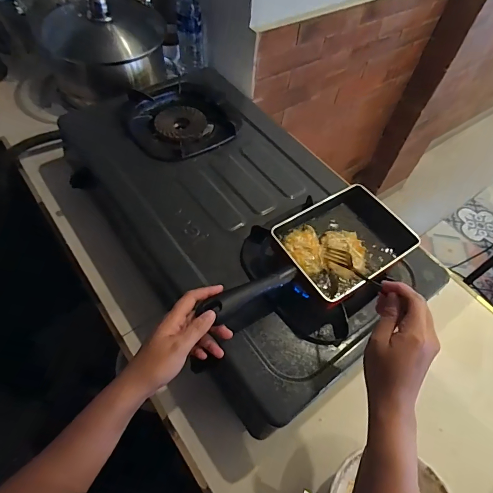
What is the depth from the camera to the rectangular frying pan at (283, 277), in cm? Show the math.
Edges: (195, 315), (397, 217)
Physical size across the view ~ 31.7 cm
Apparent size = sqrt((397 - 195)**2 + (315 - 217)**2) = 225 px
Focal length ~ 360 px
Depth = focal length * physical size / apparent size = 360 * 31.7 / 225 = 50.7 cm
